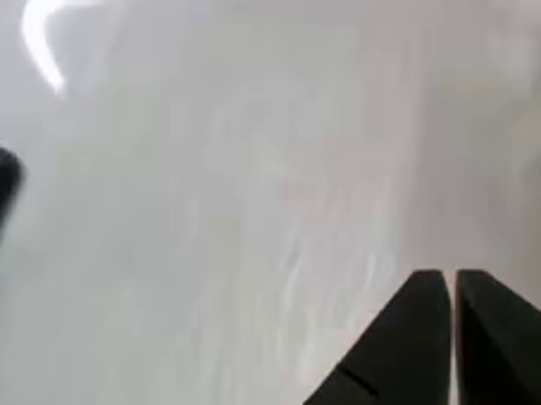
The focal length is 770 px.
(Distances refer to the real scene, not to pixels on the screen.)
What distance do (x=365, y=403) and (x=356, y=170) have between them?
25.4 centimetres

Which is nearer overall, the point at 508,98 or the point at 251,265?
the point at 251,265

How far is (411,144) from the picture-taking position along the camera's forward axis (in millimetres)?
335

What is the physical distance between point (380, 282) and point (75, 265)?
112 mm

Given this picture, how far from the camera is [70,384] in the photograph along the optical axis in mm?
244

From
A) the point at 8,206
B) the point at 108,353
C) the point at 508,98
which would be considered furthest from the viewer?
the point at 508,98

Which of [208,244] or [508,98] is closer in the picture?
[208,244]

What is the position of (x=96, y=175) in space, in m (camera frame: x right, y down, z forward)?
(-0.057, -0.009, 0.275)

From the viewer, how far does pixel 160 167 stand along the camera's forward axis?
0.936 feet

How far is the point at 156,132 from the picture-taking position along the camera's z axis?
0.953ft

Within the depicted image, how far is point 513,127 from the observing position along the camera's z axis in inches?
14.37

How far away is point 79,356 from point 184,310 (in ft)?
0.118

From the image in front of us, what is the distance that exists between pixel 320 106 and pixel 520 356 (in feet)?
0.839

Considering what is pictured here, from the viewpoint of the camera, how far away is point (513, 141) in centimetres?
36.1

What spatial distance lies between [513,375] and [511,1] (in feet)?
1.221

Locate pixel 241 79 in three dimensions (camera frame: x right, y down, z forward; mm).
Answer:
(-10, -49, 315)

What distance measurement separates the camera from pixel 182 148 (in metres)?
0.292

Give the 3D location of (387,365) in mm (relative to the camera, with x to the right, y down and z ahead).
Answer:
(12, 16, 75)

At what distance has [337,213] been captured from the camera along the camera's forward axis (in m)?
0.307

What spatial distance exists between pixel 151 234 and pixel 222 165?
0.130ft

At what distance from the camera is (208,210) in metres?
0.285

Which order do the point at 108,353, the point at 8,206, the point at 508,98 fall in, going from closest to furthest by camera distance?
the point at 8,206 → the point at 108,353 → the point at 508,98
